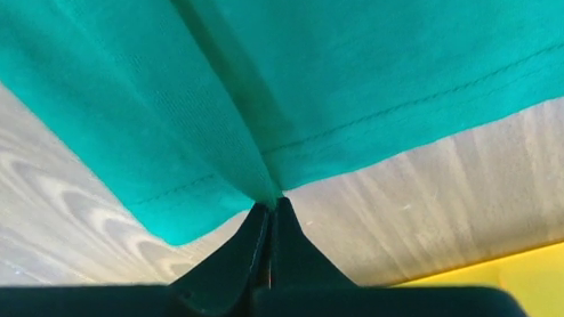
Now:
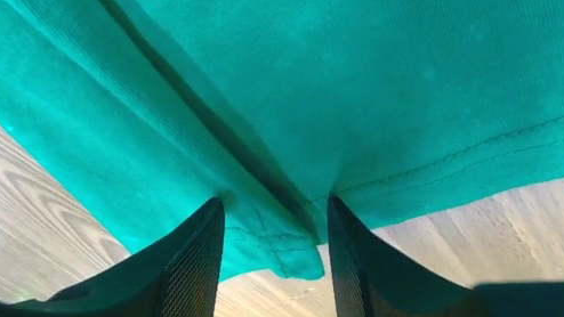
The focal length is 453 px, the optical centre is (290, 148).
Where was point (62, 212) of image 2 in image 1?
[14, 163]
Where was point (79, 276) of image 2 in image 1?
[23, 241]
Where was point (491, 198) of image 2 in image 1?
[517, 113]
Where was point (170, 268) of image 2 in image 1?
on the gripper
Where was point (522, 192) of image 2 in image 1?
[546, 105]
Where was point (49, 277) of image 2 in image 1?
out of view
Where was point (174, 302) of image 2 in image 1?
on the gripper
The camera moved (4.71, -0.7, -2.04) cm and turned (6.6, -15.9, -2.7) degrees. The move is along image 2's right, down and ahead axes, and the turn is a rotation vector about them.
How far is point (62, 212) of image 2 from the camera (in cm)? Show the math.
Same point in image 1: (14, 163)
Lens distortion: small
Without the rotation = (14, 163) rotated by (-6.6, 15.9, 2.7) degrees = (162, 202)
Parallax in x = 162 - 62 = 100 px
Pixels from centre = 162 - 290 = -128 px
Depth = (focal length * move right - pixels from centre * move ahead) / parallax = (453 * 4.71 - (-128) * (-2.04)) / 100 = (2133.63 - 261.12) / 100 = 1872.51 / 100 = 18.7 cm
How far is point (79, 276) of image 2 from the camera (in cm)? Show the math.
Same point in image 1: (23, 241)
Lens distortion: small
Without the rotation = (23, 241) rotated by (-6.6, 15.9, 2.7) degrees = (162, 274)
Parallax in x = 162 - 79 = 83 px
Pixels from centre = 162 - 290 = -128 px
Depth = (focal length * move right - pixels from centre * move ahead) / parallax = (453 * 4.71 - (-128) * (-2.04)) / 83 = (2133.63 - 261.12) / 83 = 1872.51 / 83 = 22.6 cm
